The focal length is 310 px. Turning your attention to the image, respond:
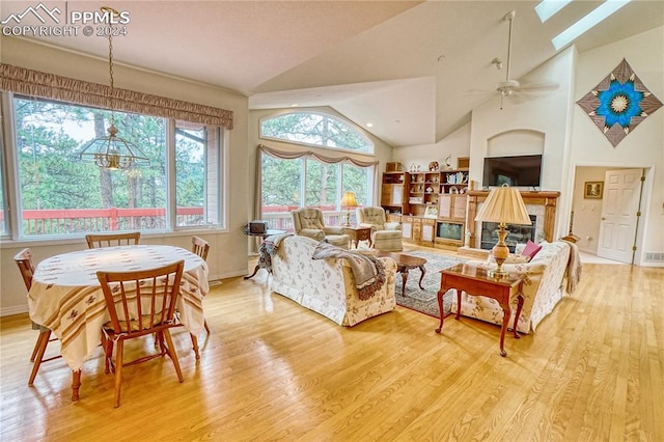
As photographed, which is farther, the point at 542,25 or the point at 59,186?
the point at 542,25

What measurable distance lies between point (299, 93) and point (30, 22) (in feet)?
10.8

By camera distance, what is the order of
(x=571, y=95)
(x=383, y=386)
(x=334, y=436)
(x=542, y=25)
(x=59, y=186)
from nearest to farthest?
(x=334, y=436), (x=383, y=386), (x=59, y=186), (x=542, y=25), (x=571, y=95)

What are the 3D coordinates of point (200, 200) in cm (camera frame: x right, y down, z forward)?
(-190, -29, 450)

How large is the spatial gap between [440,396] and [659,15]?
739 centimetres

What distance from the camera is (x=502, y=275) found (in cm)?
270

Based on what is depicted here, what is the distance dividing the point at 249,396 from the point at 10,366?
1841 mm

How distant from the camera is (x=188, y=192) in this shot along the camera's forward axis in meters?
4.35

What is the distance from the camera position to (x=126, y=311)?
1.94m

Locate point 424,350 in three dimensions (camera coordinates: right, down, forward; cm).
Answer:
(80, 111, 267)

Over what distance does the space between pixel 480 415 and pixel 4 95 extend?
16.0ft

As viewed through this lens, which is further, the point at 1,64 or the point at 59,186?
the point at 59,186

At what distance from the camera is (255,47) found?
305cm

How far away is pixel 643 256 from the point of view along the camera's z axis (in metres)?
6.11

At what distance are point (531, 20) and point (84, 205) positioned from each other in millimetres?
6373

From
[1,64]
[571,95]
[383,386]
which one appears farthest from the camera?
[571,95]

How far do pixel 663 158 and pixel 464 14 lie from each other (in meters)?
5.15

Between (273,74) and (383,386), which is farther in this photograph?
(273,74)

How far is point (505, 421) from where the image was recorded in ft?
6.10

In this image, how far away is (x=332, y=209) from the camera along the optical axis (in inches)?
314

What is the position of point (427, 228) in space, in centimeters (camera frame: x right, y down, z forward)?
(246, 20, 798)

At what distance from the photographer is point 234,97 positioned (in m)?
4.54

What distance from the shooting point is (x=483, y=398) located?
206 centimetres
